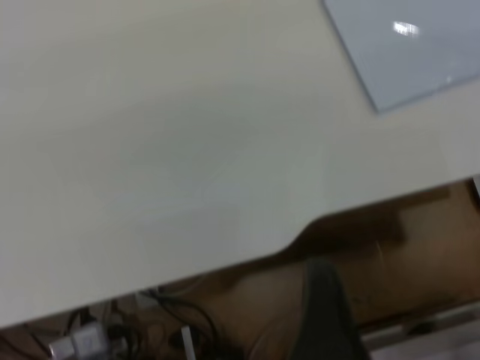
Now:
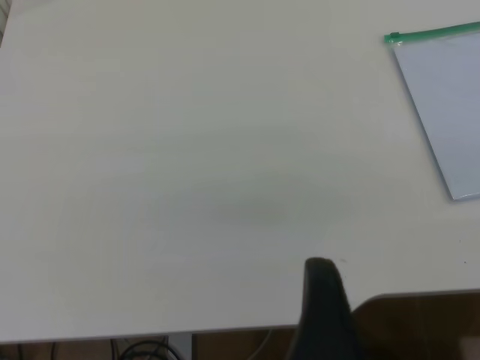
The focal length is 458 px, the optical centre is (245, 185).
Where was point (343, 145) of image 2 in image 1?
[265, 71]
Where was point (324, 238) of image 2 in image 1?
[260, 173]
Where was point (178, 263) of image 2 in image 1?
[118, 226]
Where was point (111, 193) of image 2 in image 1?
[28, 166]
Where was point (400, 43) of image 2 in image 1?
out of view
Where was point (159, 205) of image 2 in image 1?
[84, 169]
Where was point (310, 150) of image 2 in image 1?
[232, 81]
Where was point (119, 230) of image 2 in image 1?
[48, 204]
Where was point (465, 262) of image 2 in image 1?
[395, 171]
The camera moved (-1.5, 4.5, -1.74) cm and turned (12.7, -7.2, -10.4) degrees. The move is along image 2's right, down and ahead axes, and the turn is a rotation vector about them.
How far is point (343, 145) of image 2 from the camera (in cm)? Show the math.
Match in image 1: (265, 71)
Lens distortion: small
Without the rotation = (265, 71) rotated by (-12.7, 7.2, 10.4) degrees = (333, 184)
Shift in y = 184 - 145 = 39 px
Pixels from centre = 184 - 185 = -1 px
Depth = (focal length × move down - pixels from centre × move ahead) / shift = (458 × 4.5 - (-1) × (-1.74)) / 39 = (2061 - 1.74) / 39 = 2059.26 / 39 = 52.8 cm
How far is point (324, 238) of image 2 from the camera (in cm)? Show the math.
Match in image 1: (260, 173)
Lens distortion: small
Without the rotation = (260, 173) rotated by (-12.7, 7.2, 10.4) degrees = (312, 284)
Shift in y = 284 - 238 = 46 px
Pixels from centre = 284 - 185 = 99 px
Depth = (focal length × move down - pixels from centre × move ahead) / shift = (458 × 4.5 - 99 × (-1.74)) / 46 = (2061 - (-172.26)) / 46 = 2233.26 / 46 = 48.5 cm
